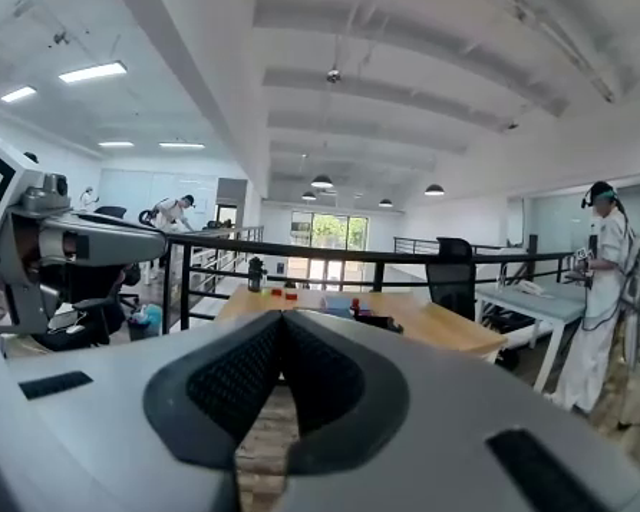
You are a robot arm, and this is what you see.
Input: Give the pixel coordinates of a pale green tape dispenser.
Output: I can't answer that: there isn't a pale green tape dispenser in the photo.
Input: What is the depth value of the black metal railing located at (366, 256)?
Output: around 5.3 ft
Input: What's the z-distance of the point at (385, 109) from the camera?
Output: around 13.2 ft
